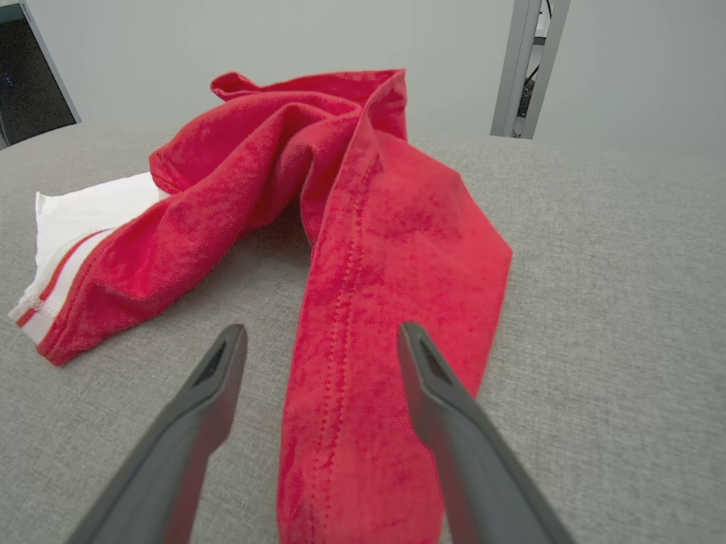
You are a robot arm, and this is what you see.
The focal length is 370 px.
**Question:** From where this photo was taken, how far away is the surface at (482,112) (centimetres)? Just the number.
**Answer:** 63.0

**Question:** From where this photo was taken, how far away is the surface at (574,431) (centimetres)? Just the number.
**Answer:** 13.4

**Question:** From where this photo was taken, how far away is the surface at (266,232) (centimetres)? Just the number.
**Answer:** 22.2

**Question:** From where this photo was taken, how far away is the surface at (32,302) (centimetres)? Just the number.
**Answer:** 14.5

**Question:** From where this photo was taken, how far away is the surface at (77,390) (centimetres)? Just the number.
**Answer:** 14.7

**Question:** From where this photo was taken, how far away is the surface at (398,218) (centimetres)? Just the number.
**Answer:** 14.6

